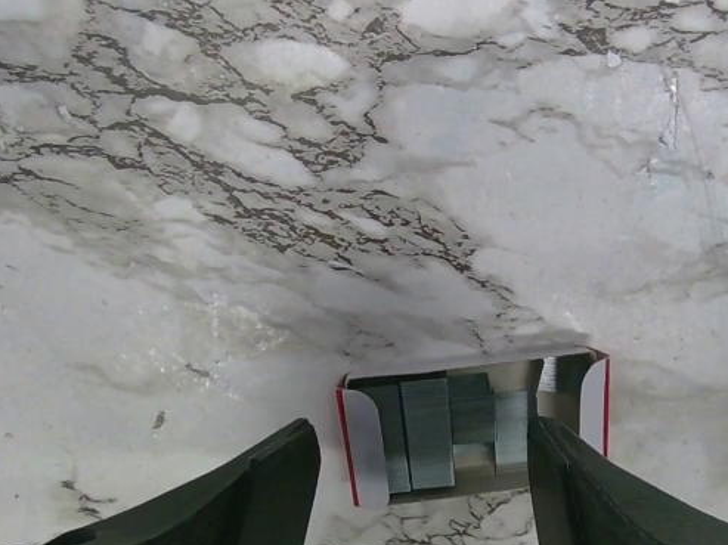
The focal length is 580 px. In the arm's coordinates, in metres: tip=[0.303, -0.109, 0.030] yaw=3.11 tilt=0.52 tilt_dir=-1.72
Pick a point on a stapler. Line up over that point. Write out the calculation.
Stapler: pixel (473, 429)
Where the gripper would land: (420, 410)
Offset right in the image ≈ 0.014 m
Offset up in the image ≈ -0.008 m
Image right, in the arm's axes = (cos(yaw), sin(yaw)) = (cos(3.11), sin(3.11)) = (-1.000, 0.032)
Image up, in the arm's axes = (-sin(yaw), cos(yaw)) = (-0.032, -1.000)
Move = offset right × image right + offset up × image up = 0.014 × (-1.000, 0.032) + (-0.008) × (-0.032, -1.000) = (-0.014, 0.008) m
New position = tip + move = (0.303, -0.109) + (-0.014, 0.008) = (0.289, -0.101) m
Length of the move = √((-0.014)² + 0.008²) = 0.016 m
Lined up to begin with (within 0.02 m)? 0.016 < 0.02, so yes
